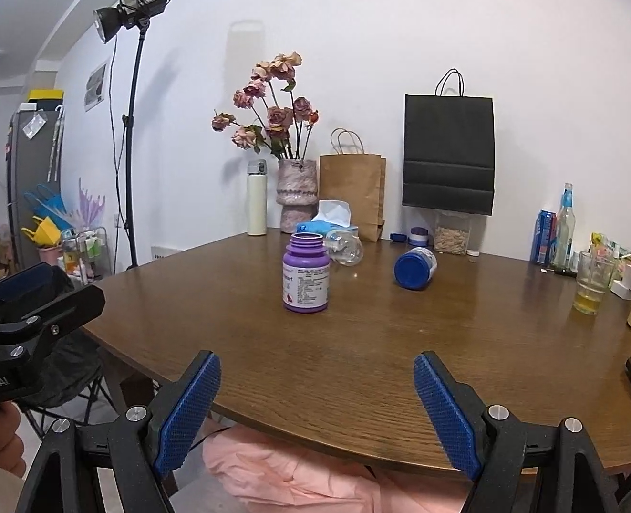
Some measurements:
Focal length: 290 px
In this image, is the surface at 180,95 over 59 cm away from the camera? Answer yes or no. Yes.
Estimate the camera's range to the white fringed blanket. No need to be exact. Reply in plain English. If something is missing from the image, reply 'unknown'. unknown
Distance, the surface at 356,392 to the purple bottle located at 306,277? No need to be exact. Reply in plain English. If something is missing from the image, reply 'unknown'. They're about 17 cm apart.
